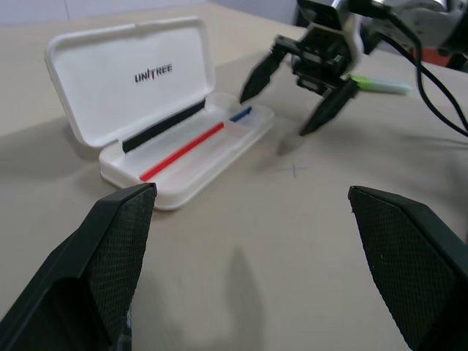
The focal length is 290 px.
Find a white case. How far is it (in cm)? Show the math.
Pixel: (95, 66)
Edge pixels: (98, 29), (214, 178)
Apparent size = √((214 - 98)² + (178 - 29)²) = 189 px
Physical size ≈ 14.0 cm
Distance = focal length × physical size / apparent size = 290 × 14.0 / 189 = 21.5 cm
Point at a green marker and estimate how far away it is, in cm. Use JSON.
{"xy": [368, 84], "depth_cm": 45.0}
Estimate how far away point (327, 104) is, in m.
0.28
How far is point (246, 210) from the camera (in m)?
0.23
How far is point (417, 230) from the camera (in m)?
0.07
